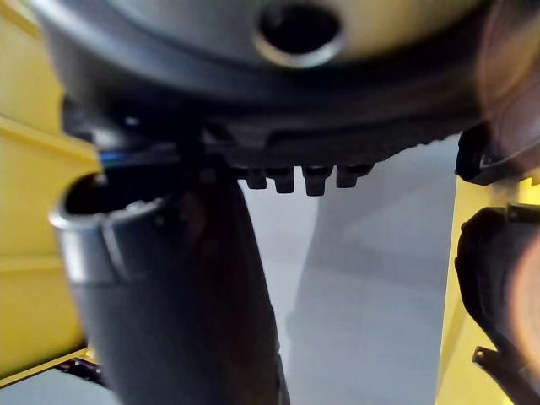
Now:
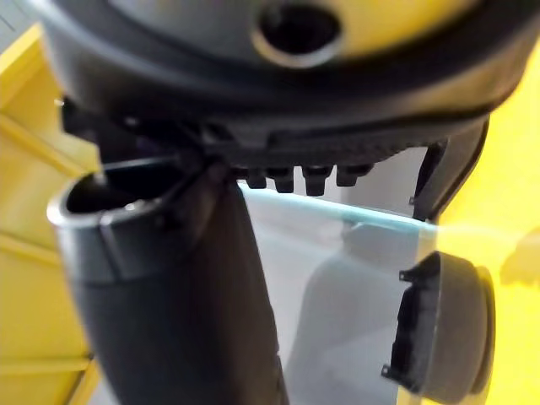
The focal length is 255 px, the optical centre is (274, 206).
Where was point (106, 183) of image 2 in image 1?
on the gripper
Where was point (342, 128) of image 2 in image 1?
on the gripper
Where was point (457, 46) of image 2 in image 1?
on the gripper
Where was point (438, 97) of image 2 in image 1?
moved
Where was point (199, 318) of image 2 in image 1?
on the gripper
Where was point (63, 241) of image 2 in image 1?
on the gripper
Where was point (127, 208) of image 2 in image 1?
on the gripper
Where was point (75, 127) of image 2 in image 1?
on the gripper
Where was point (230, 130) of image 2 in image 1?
on the gripper
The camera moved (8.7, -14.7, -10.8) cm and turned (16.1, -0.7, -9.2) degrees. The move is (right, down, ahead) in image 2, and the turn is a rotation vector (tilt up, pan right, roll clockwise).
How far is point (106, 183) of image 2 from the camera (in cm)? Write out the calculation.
Same point in image 1: it moves with the camera, so can't triangulate
Depth by eye ≈ 6.2 cm
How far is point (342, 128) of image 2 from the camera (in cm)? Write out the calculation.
Same point in image 1: it moves with the camera, so can't triangulate
Depth by eye ≈ 5.7 cm
